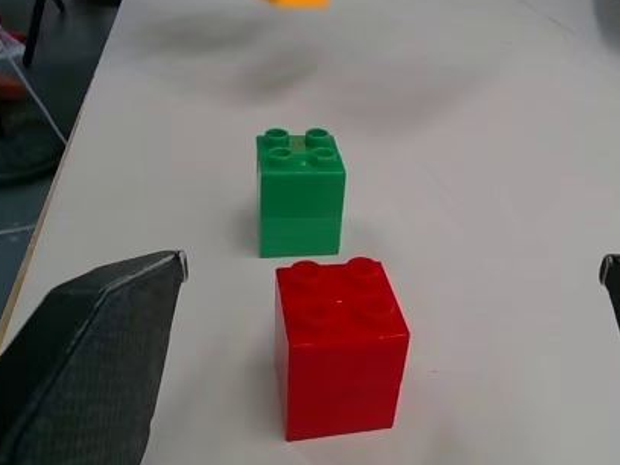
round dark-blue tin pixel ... no round dark-blue tin visible
real distance the surface at <195, 61> to the red cube @ <338, 344> ... 29.5 cm
the surface at <433, 385> distance from the surface at <234, 348> ... 6.5 cm
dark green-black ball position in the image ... not found
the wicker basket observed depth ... no wicker basket in view
farther of the surface at <87, 316> and the surface at <143, 81> ... the surface at <143, 81>
